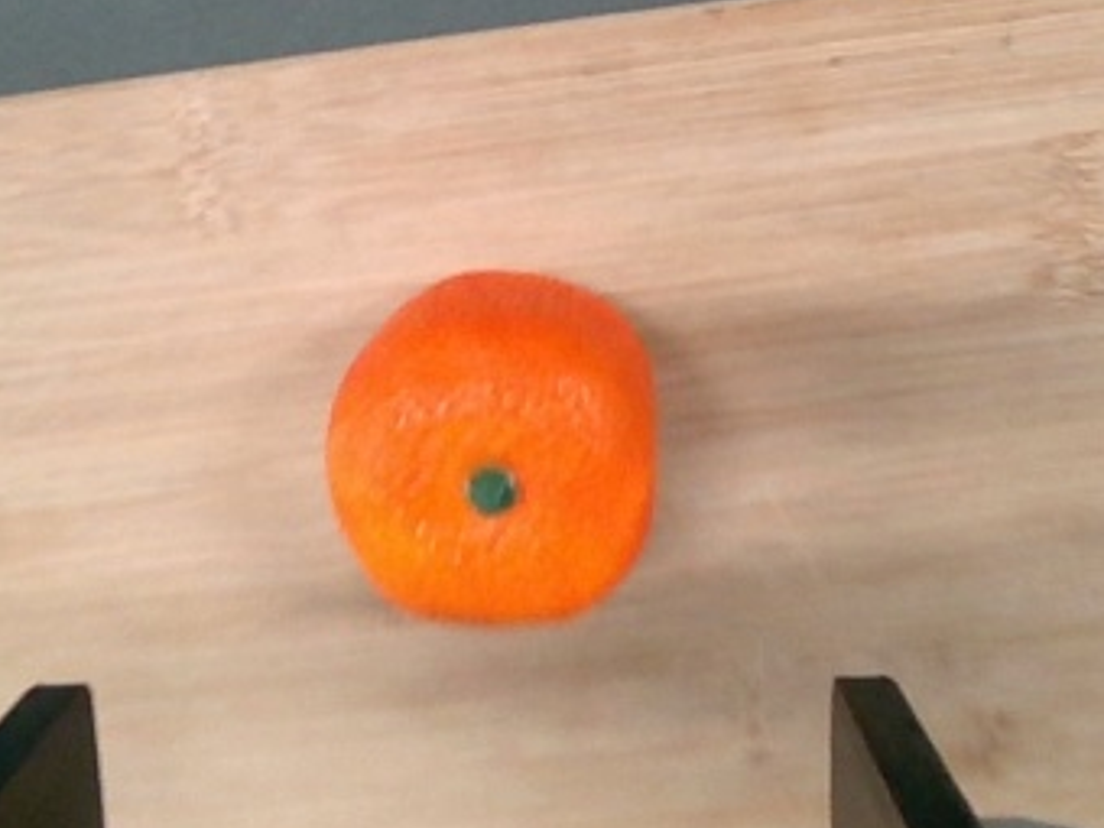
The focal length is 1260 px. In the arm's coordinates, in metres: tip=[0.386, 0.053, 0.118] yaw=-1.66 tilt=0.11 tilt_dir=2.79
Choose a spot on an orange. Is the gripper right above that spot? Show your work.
Orange: pixel (491, 420)
Where the gripper would land: (501, 565)
Error right in the picture ≈ -0.001 m
Error up in the picture ≈ 0.026 m
Picture right, in the arm's axes = (cos(yaw), sin(yaw)) = (cos(-1.66), sin(-1.66)) = (-0.089, -0.996)
Picture up, in the arm's axes = (-sin(yaw), cos(yaw)) = (0.996, -0.089)
Move = error right × picture right + error up × picture up = -0.001 × (-0.089, -0.996) + 0.026 × (0.996, -0.089) = (0.026, -0.001) m
Goal = tip + move = (0.386, 0.053) + (0.026, -0.001) = (0.412, 0.052) m
Distance to move = √(0.026² + (-0.001)²) = 0.026 m
Lined up (within 0.02 m)? 0.026 ≥ 0.02, so no
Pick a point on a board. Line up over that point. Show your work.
Board: pixel (969, 254)
Where the gripper would land: (501, 565)
Error right in the picture ≈ 0.097 m
Error up in the picture ≈ 0.047 m
Picture right, in the arm's axes = (cos(yaw), sin(yaw)) = (cos(-1.66), sin(-1.66)) = (-0.089, -0.996)
Picture up, in the arm's axes = (-sin(yaw), cos(yaw)) = (0.996, -0.089)
Move = error right × picture right + error up × picture up = 0.097 × (-0.089, -0.996) + 0.047 × (0.996, -0.089) = (0.038, -0.101) m
Goal = tip + move = (0.386, 0.053) + (0.038, -0.101) = (0.424, -0.048) m
Distance to move = √(0.038² + (-0.101)²) = 0.108 m
Already lined up (within 0.02 m)? 0.108 ≥ 0.02, so no
